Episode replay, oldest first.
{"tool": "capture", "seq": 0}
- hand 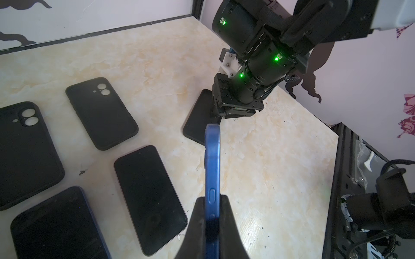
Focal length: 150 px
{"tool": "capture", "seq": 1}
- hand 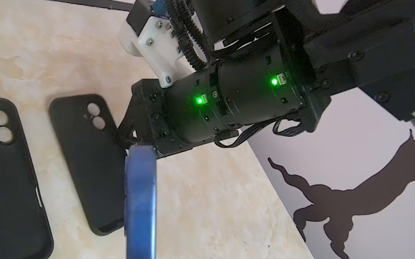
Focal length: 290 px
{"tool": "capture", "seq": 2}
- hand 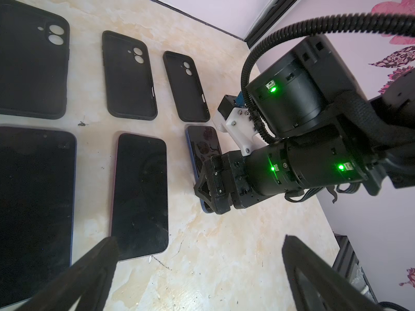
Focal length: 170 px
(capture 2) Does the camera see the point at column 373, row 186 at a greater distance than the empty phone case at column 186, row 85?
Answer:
Nope.
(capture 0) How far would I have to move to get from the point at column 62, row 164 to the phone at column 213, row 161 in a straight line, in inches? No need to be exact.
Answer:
11
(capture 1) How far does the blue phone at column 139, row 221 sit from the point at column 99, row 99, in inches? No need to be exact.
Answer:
13
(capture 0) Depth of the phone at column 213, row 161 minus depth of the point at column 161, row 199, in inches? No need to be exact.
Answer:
-7
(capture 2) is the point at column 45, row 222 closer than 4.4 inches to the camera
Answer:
Nope.
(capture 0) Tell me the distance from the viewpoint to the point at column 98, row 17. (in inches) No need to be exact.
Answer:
16
